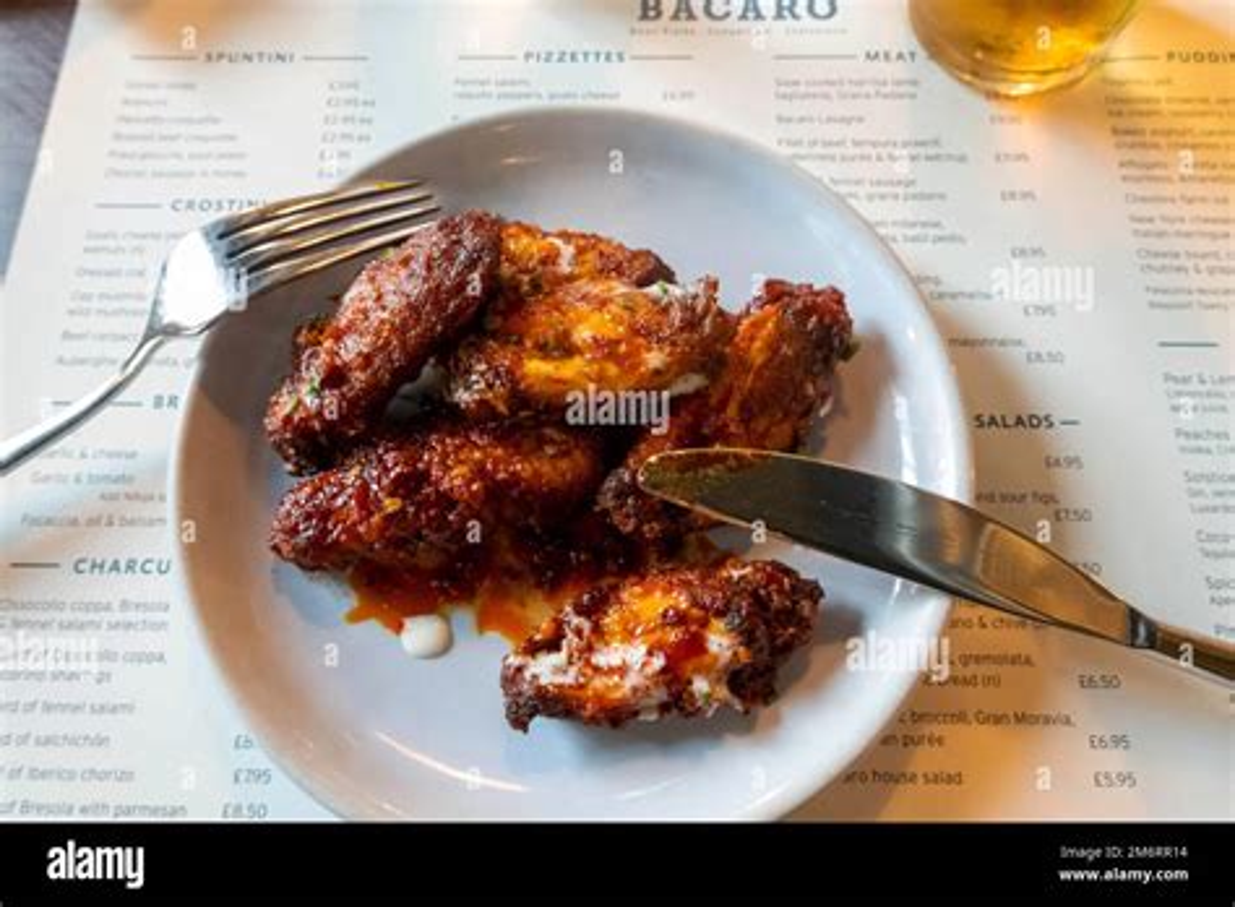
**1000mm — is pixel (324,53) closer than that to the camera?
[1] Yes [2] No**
[1]

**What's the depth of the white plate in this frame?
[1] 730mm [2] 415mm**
[2]

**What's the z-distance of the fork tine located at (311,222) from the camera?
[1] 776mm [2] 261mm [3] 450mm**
[3]

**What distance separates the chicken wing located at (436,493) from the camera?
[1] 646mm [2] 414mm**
[2]

